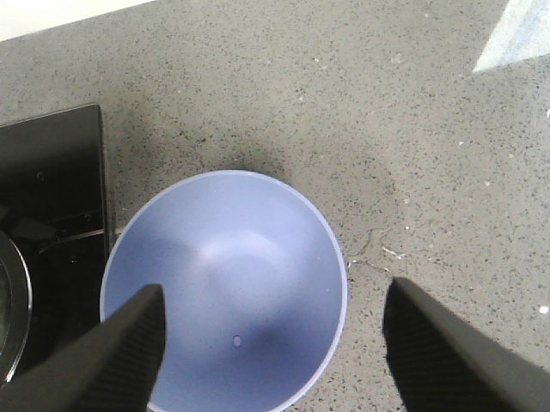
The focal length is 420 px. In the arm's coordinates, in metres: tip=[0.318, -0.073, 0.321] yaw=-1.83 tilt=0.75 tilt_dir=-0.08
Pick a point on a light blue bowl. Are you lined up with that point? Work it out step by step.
Light blue bowl: pixel (243, 255)
Where the gripper would land if lowered vertically: (320, 338)
Gap right in the image ≈ -0.056 m
Gap up in the image ≈ 0.064 m
Image right, in the arm's axes = (cos(yaw), sin(yaw)) = (cos(-1.83), sin(-1.83)) = (-0.256, -0.967)
Image up, in the arm's axes = (-sin(yaw), cos(yaw)) = (0.967, -0.256)
Move = gap right × image right + gap up × image up = -0.056 × (-0.256, -0.967) + 0.064 × (0.967, -0.256) = (0.076, 0.038) m
Goal = tip + move = (0.318, -0.073) + (0.076, 0.038) = (0.394, -0.035) m
Length of the move = √(0.076² + 0.038²) = 0.085 m
Lined up (within 0.02 m)? 0.085 ≥ 0.02, so no
